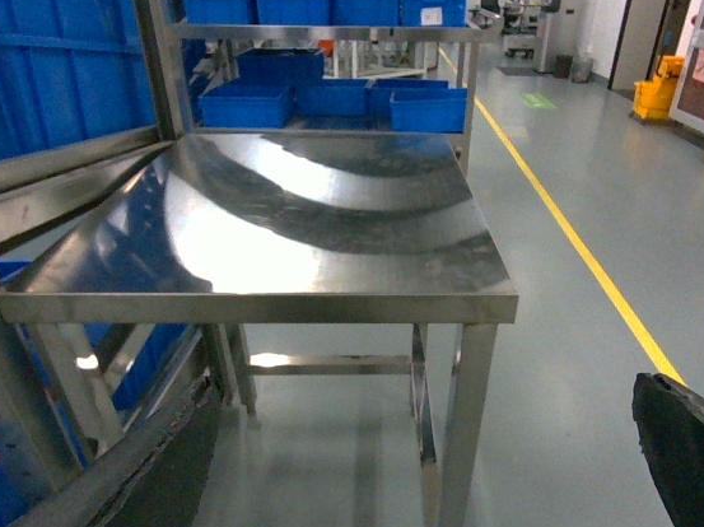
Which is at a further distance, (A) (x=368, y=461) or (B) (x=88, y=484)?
(A) (x=368, y=461)

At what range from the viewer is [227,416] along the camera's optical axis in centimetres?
144.1

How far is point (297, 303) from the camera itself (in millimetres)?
532

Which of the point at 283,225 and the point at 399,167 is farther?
the point at 399,167

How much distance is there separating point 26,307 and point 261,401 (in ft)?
3.344

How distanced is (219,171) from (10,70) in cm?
30.6

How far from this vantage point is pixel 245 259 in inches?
23.66

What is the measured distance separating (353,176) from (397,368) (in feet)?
2.118

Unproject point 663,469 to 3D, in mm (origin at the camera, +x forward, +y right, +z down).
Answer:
(86, 55, 36)

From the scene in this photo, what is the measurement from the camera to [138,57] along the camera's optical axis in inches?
41.59

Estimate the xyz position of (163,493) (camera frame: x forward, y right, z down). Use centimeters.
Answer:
(7.8, -2.9, 3.5)

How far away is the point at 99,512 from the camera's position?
0.216ft

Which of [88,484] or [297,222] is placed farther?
[297,222]

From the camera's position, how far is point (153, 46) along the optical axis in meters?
0.980

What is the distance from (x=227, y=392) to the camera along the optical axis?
1403mm

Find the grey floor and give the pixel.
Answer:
(602, 256)

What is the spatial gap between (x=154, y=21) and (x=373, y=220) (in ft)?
2.001

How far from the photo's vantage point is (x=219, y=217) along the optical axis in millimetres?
711
